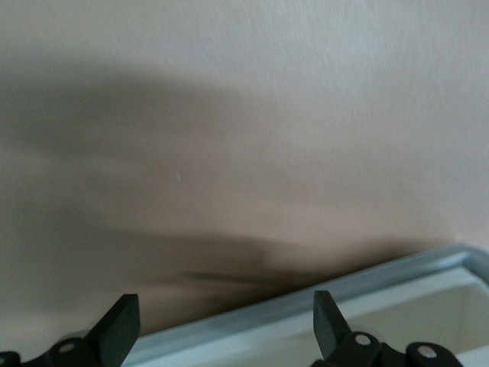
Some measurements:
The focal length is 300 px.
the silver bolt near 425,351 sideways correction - 68 millimetres to the right.
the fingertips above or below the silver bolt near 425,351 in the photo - Above.
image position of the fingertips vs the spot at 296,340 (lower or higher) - Higher.
